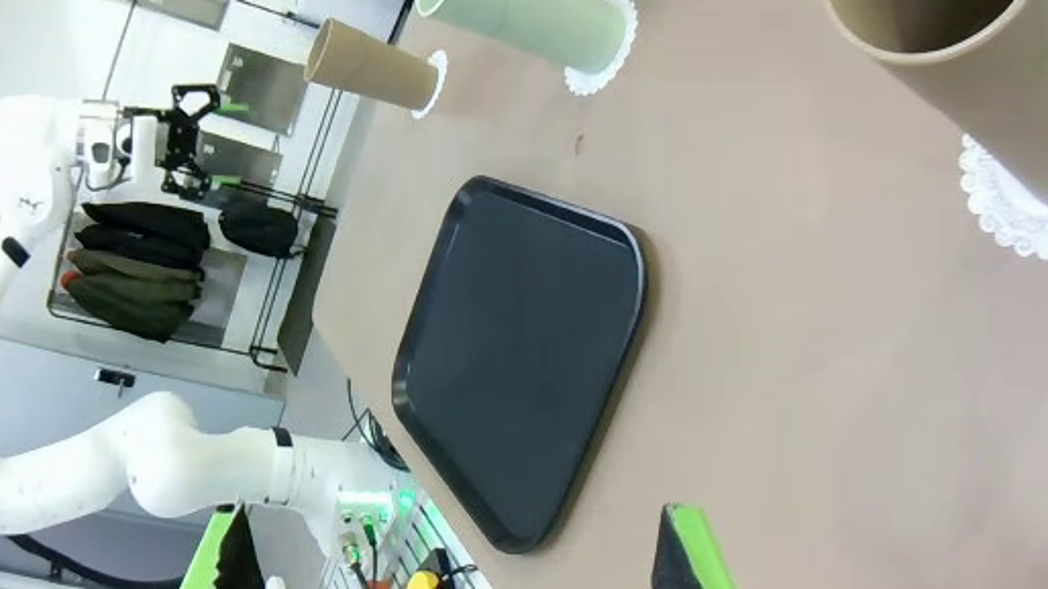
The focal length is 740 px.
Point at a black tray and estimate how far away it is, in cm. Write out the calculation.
Pixel: (525, 316)
Endpoints: (459, 500), (565, 205)
Span in the image = √((565 − 459)² + (500 − 205)²) = 313 px
Physical span ≈ 26.5 cm
Distance = focal length × physical span / span in the image = 740 × 26.5 / 313 = 62.7 cm
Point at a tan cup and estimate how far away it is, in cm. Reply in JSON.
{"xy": [347, 60], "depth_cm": 86.3}
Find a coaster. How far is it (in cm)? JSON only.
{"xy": [584, 82], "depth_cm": 60.8}
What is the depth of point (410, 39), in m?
1.054
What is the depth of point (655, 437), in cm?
45.3
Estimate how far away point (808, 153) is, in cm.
38.2
